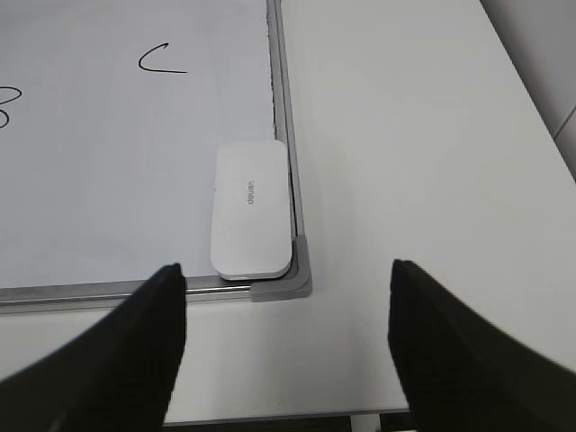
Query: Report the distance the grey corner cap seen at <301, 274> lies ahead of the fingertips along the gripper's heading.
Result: 17.3 cm
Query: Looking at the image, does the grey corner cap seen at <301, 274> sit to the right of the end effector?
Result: yep
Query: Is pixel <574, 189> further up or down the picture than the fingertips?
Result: up
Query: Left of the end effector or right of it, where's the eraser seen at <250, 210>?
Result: left
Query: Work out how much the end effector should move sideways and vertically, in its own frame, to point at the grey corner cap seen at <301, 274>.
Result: right: 1.5 cm, down: 11.2 cm
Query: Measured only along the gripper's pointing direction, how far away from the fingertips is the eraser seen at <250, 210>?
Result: 21.9 cm
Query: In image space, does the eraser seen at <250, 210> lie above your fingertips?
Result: yep
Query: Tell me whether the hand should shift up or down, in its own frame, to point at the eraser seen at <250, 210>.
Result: down
